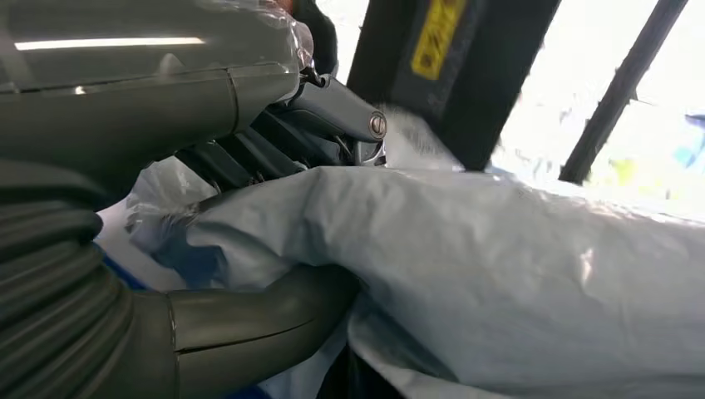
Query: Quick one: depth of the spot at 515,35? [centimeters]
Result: 26.0
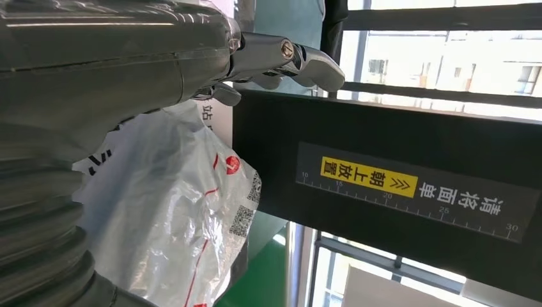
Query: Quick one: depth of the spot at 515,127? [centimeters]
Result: 20.5
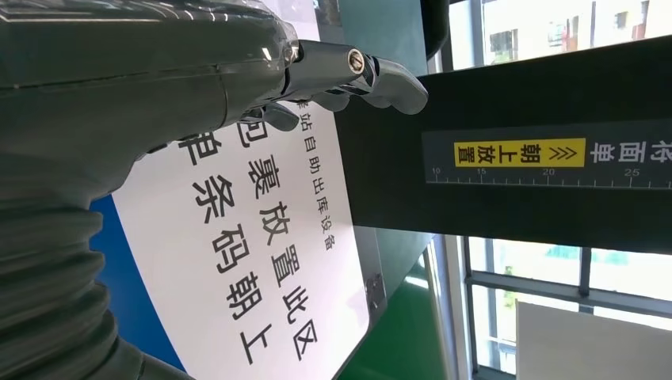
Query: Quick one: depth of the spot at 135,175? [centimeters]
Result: 17.7
